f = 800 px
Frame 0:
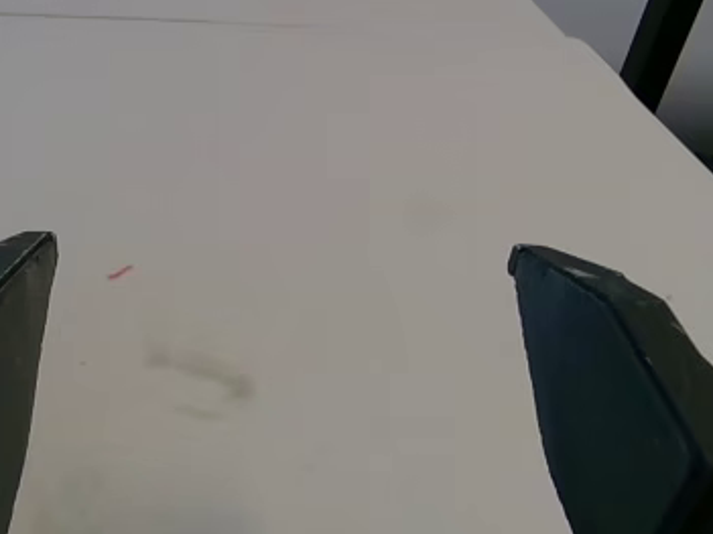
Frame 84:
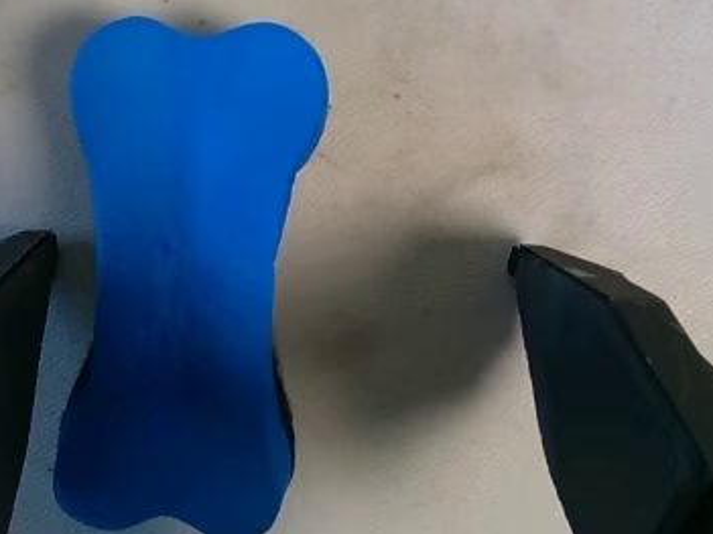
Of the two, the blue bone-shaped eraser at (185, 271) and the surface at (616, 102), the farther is the surface at (616, 102).
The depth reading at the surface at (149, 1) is 12.5 centimeters.
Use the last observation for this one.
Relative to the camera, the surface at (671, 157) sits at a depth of 14.3 centimeters.
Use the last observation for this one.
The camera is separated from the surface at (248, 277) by 11.8 centimeters.
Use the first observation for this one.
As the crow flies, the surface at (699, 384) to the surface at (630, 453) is 1.1 centimeters.
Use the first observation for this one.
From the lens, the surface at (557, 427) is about 11.7 centimeters away.
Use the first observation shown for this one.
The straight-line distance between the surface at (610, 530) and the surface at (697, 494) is 1.7 centimeters.
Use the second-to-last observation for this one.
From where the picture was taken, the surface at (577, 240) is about 31.4 centimeters away.
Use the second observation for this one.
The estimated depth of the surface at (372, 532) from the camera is 14.5 centimeters.
